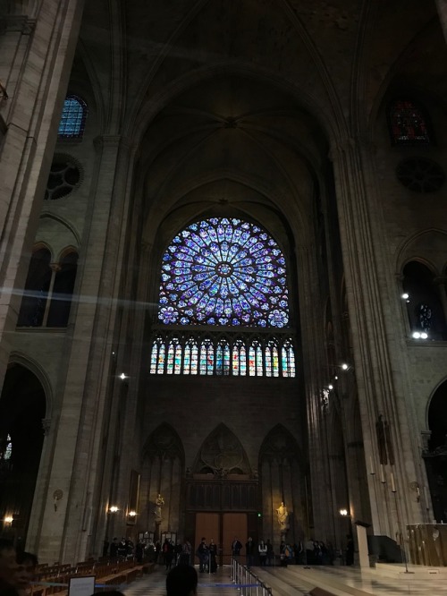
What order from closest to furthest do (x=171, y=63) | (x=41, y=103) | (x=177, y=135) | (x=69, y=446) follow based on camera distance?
(x=41, y=103), (x=69, y=446), (x=171, y=63), (x=177, y=135)

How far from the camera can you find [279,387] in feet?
78.9

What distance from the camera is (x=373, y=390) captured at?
13672mm

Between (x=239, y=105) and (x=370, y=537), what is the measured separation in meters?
18.1

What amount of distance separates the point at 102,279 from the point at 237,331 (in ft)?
37.1

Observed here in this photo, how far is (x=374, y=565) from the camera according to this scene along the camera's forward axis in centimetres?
1174

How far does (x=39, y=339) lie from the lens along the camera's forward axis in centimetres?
1458

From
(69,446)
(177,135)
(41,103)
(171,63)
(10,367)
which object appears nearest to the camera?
(41,103)

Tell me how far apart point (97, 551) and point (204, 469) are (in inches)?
341

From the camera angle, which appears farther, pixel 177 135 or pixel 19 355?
pixel 177 135

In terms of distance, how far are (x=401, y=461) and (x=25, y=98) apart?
1169cm

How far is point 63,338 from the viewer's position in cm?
1454

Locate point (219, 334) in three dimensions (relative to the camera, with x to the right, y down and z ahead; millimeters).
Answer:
(-205, 1841, 24922)

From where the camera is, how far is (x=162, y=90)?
19.0m

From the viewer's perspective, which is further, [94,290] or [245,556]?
[245,556]

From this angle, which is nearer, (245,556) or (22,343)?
(22,343)

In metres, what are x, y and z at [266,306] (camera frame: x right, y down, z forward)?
(2.32, 0.45, 26.17)

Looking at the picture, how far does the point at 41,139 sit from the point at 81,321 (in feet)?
22.7

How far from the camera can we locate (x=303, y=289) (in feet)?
78.2

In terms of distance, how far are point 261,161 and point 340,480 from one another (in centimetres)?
1545

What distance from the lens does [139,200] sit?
2125 cm

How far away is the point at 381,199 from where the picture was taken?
1702 cm

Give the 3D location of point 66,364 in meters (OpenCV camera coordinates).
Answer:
(-4.37, 1.85, 13.64)
